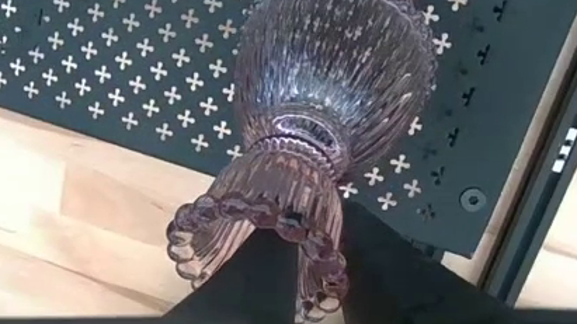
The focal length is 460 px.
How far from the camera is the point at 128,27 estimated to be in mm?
179

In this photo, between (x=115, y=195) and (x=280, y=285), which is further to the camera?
(x=115, y=195)

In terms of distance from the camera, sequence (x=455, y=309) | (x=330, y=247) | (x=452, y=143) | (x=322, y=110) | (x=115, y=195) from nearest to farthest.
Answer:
1. (x=455, y=309)
2. (x=330, y=247)
3. (x=322, y=110)
4. (x=452, y=143)
5. (x=115, y=195)

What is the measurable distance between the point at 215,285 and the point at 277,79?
0.078m

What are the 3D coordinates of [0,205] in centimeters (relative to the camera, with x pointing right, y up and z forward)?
(-24.2, -3.6, 37.4)

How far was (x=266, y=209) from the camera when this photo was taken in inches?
3.61

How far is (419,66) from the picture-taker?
0.134 meters

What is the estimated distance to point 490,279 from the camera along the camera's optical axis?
0.305 metres

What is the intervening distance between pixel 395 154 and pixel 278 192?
9.0cm

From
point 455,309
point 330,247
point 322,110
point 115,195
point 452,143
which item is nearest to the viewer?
point 455,309

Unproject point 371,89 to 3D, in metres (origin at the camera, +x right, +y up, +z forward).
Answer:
(0.023, 0.021, 0.129)

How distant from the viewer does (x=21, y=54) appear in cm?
18.9

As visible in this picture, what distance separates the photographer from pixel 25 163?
1.181 feet

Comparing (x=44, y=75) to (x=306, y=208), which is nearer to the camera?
(x=306, y=208)

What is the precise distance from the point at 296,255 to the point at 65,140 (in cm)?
32.3

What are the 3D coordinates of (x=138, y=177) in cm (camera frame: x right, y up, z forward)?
(-11.6, -1.2, 34.7)

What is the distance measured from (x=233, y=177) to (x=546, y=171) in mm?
247

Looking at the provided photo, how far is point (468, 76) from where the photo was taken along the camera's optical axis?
164 millimetres

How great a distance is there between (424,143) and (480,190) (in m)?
0.028

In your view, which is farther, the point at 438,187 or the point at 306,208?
the point at 438,187

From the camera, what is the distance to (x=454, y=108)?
0.549ft

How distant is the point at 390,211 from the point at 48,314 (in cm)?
34.8

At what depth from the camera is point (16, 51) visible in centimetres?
19.0
